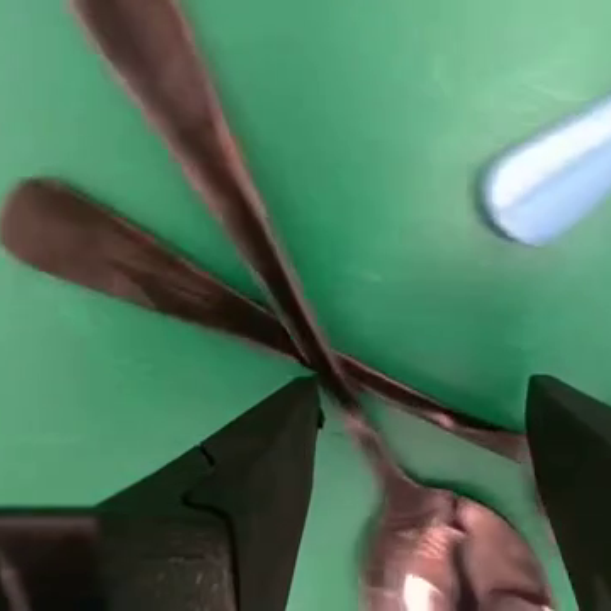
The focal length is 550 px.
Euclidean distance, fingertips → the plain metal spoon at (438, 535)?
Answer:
Around 3.5 cm to the plain metal spoon at (438, 535).
